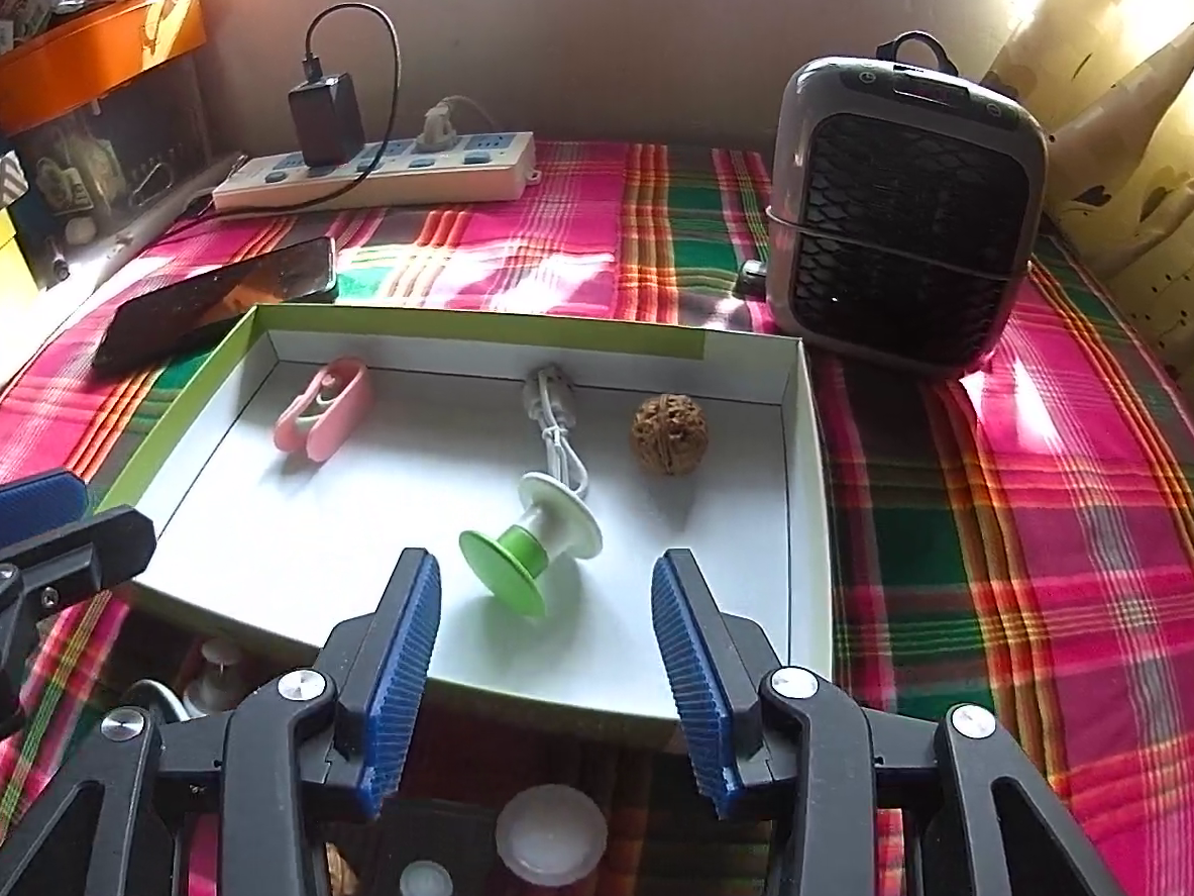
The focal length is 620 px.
Of the right or left border of the picture, which does the plaid cloth seen at (1051, 540) sit away from?
left

If a laser pointer held at the pink clip seen at (324, 411) put its dot on the walnut seen at (669, 434), in which direction across the image was it shining, left or right?
right

If a cord tied at the lens exactly reached the walnut seen at (669, 434), would it be too short for the white round cap seen at (551, 833)?
no

